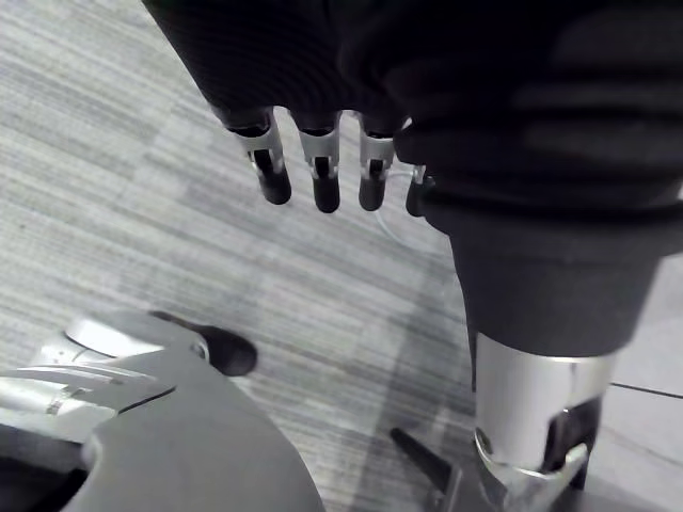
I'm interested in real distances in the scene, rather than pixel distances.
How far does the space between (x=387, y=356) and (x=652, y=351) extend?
54.5 cm

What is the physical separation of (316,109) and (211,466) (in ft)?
0.48

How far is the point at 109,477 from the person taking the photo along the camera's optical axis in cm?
11.9

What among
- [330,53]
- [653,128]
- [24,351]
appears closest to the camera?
[653,128]

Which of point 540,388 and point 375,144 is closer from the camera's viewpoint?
point 540,388

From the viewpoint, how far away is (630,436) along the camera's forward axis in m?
0.66

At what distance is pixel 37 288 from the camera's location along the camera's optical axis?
49.4 centimetres

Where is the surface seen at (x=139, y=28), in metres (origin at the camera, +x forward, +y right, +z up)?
(0.584, -0.378, 0.426)

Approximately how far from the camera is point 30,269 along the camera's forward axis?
49.4 centimetres

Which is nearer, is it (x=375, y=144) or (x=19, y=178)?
(x=375, y=144)

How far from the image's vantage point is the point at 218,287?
1.877ft

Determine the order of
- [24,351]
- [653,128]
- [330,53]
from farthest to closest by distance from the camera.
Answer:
[24,351]
[330,53]
[653,128]

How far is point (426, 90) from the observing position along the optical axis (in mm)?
53

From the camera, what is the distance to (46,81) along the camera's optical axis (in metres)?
0.53

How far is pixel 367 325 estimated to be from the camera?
65.0 centimetres

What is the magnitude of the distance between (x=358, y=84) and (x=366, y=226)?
614mm

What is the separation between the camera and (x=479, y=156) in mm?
55

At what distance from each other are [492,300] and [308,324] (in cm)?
56.2

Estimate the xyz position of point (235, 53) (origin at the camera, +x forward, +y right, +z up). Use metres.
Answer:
(0.067, -0.024, 0.044)

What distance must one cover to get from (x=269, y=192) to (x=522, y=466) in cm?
14.8

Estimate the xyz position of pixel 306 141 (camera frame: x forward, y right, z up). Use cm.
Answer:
(13.2, -1.8, 5.1)

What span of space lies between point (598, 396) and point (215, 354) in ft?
1.86

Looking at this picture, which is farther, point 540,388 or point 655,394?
point 655,394
